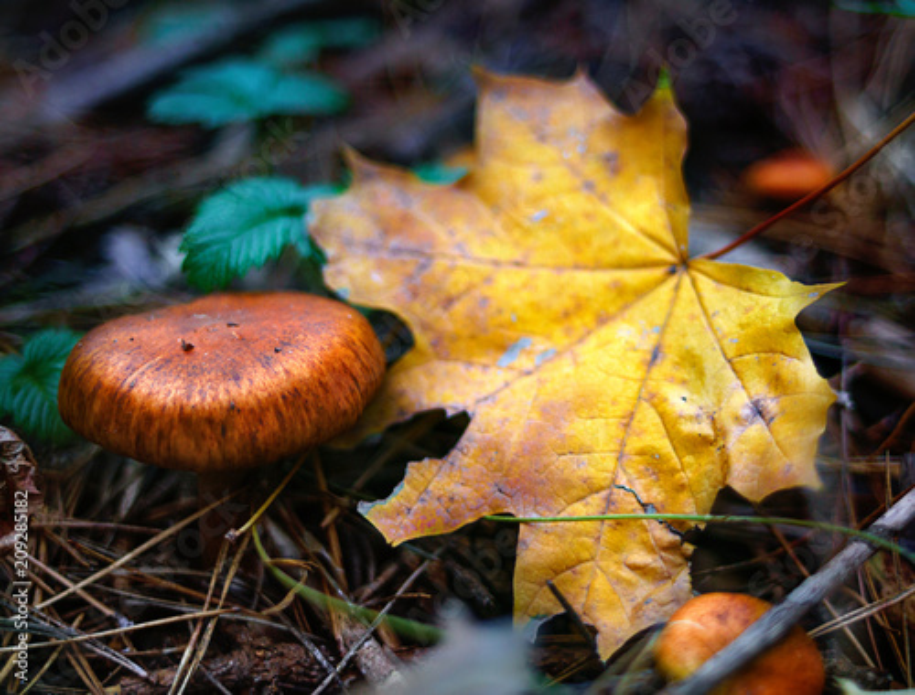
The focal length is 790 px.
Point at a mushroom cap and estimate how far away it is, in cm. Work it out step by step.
Location: (224, 381)
Opposite edges: (59, 399), (381, 359)
Apparent size = sqrt((381 - 59)^2 + (399 - 359)^2) = 324 px
Real size ≈ 5.6 cm
Distance from the camera = focal length * real size / apparent size = 790 * 5.6 / 324 = 13.7 cm
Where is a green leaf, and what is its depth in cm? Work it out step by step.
Location: (244, 94)
Opposite edges: (150, 101), (343, 90)
Apparent size = sqrt((343 - 150)^2 + (101 - 90)^2) = 193 px
Real size ≈ 5.2 cm
Distance from the camera = focal length * real size / apparent size = 790 * 5.2 / 193 = 21.3 cm
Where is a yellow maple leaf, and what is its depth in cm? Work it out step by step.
Location: (575, 348)
Opposite edges: (482, 79), (685, 595)
Apparent size = sqrt((685 - 482)^2 + (595 - 79)^2) = 554 px
Real size ≈ 10.4 cm
Distance from the camera = focal length * real size / apparent size = 790 * 10.4 / 554 = 14.8 cm
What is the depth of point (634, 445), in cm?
13.6
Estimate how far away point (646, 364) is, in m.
0.143
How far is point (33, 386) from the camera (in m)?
0.152
